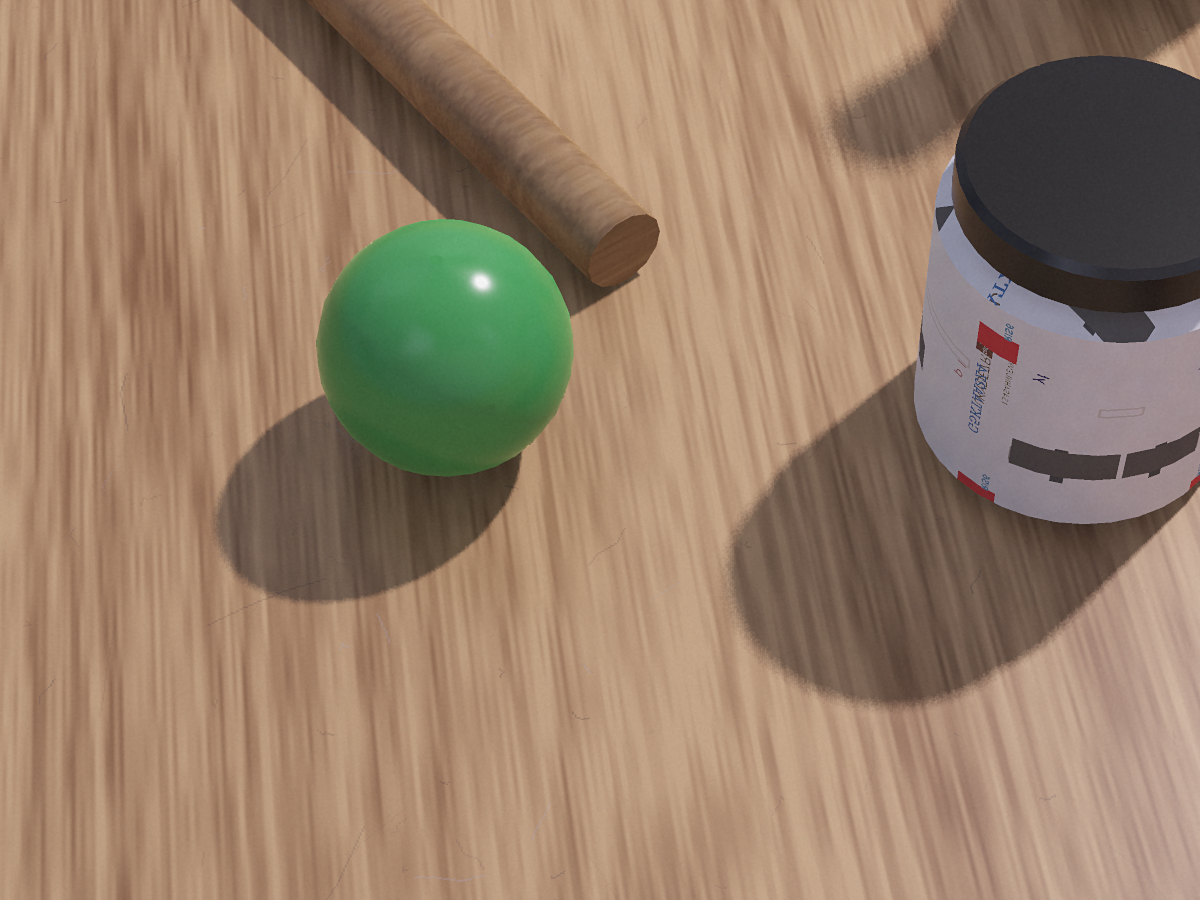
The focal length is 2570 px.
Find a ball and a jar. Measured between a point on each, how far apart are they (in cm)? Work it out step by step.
Ball: pixel (445, 347), depth ≈ 63.6 cm
Jar: pixel (1069, 293), depth ≈ 60.4 cm
Offset across the image ≈ 14.9 cm
Depth offset = 63.6 − 60.4 = 3.2 cm
Straight-line distance = √(offset across the image² + depth offset²) = √(14.9² + 3.2²) = 15.2 cm
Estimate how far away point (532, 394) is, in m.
0.649
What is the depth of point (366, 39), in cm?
76.7
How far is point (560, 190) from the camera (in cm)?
71.8
